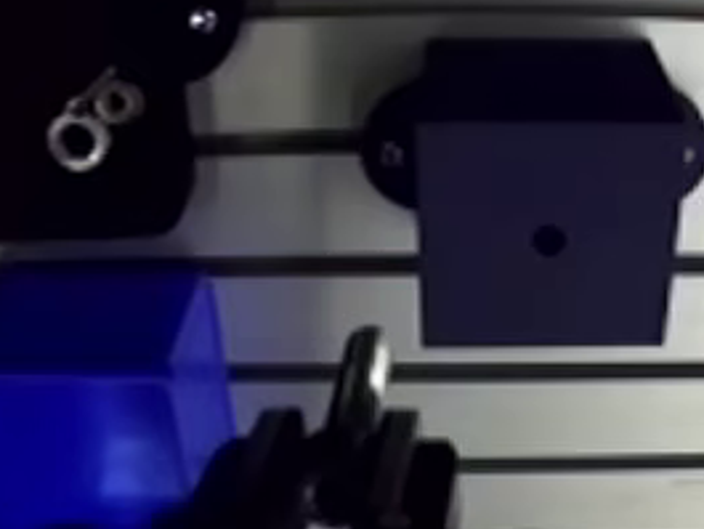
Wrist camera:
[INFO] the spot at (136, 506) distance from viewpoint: 0.350 meters
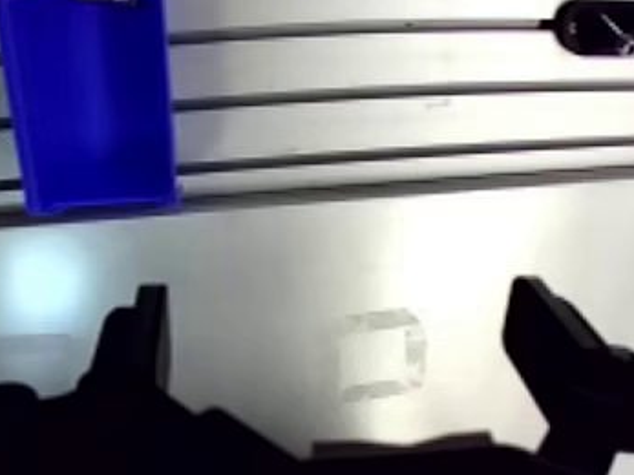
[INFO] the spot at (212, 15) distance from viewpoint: 0.466 meters
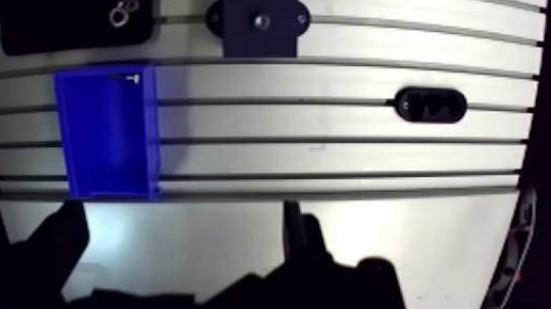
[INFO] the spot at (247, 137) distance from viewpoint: 0.511 meters
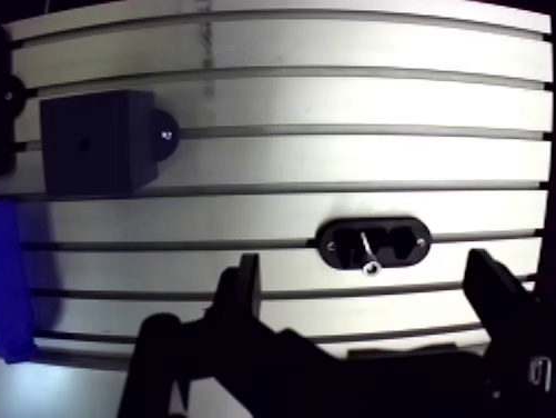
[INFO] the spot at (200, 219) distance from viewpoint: 0.372 meters
